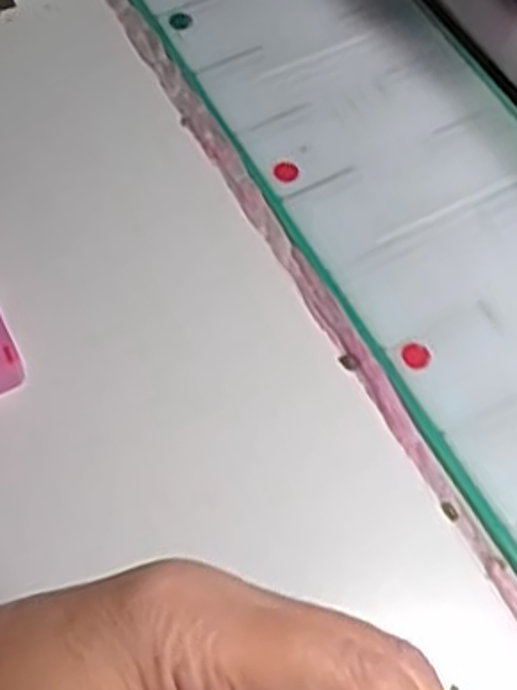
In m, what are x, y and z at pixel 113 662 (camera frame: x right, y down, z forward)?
(-0.029, 0.062, 0.211)

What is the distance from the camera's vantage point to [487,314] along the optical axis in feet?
1.347

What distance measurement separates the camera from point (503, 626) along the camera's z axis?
368 mm

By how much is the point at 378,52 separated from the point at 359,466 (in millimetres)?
190

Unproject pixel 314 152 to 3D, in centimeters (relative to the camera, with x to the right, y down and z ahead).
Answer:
(2.4, -8.2, 43.7)

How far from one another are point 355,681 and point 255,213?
0.254 m

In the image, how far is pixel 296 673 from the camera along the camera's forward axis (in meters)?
0.209

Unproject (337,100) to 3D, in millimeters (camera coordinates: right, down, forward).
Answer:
(34, -107, 448)

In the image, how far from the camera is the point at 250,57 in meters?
0.458

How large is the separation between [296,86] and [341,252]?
0.278 feet

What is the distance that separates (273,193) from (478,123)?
9.8cm

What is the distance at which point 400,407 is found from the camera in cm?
39.6

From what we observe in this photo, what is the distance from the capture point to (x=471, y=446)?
1.268 ft

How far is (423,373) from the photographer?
1.305ft

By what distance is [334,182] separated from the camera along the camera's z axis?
0.432 metres

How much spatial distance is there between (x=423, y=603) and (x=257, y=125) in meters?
0.203

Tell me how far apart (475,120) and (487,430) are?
0.145m

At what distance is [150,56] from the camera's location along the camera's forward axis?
1.538 feet
